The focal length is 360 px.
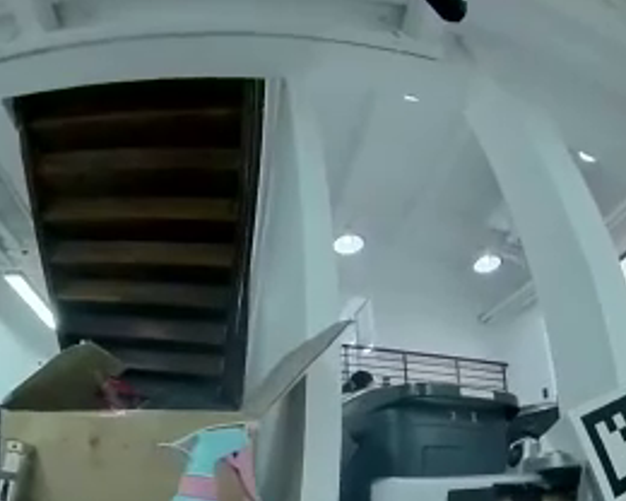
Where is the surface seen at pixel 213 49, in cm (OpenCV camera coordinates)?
(-35.5, -88.5, 157.0)

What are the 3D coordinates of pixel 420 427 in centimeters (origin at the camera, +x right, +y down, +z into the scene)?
(34.0, 47.9, 103.7)

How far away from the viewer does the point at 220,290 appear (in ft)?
7.498

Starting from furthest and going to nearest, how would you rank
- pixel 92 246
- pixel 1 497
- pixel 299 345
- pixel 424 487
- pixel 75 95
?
pixel 92 246 > pixel 75 95 > pixel 299 345 > pixel 1 497 > pixel 424 487

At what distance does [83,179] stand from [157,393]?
1.623 meters

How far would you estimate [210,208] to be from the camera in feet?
6.740

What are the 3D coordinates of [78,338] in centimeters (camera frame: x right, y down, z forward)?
(-157.1, 53.8, 209.5)

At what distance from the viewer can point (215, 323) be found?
2385mm

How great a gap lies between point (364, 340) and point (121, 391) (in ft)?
21.442

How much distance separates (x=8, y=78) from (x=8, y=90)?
0.070 meters

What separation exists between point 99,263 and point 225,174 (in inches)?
35.87

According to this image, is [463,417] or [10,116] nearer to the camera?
[463,417]

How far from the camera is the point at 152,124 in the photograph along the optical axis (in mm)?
1829

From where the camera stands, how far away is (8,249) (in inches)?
91.60

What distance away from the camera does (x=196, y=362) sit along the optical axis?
2415 mm

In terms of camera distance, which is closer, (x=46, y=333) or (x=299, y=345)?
(x=299, y=345)

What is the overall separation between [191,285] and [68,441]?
1.807 metres

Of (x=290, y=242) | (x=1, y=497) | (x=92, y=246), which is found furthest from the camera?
(x=92, y=246)

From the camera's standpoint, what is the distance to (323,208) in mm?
1288

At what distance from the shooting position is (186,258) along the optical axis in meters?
2.085

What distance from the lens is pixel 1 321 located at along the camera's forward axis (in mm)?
2860

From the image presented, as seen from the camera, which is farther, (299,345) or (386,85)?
(386,85)

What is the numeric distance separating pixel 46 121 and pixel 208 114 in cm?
86.3
